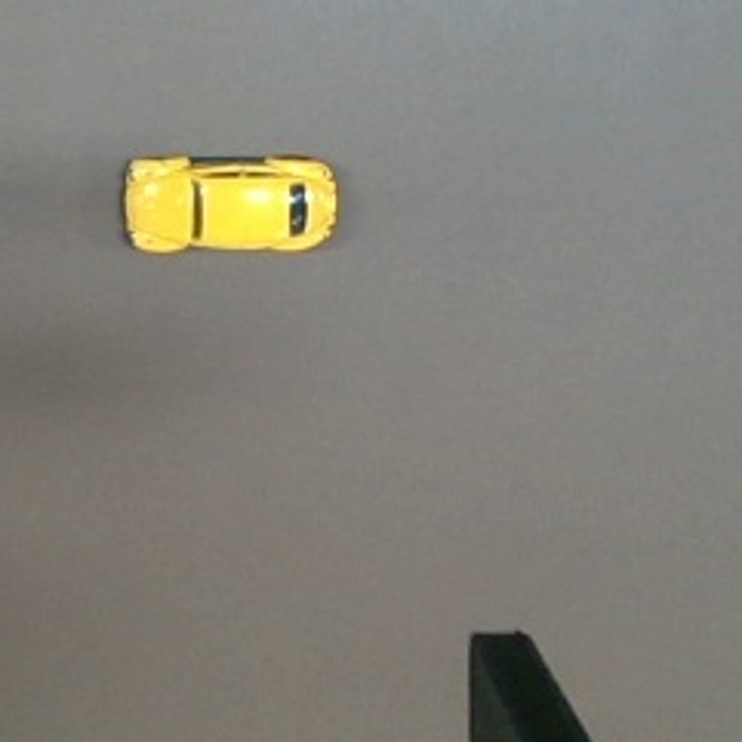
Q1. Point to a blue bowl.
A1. not in this picture

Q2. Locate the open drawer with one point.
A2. not in this picture

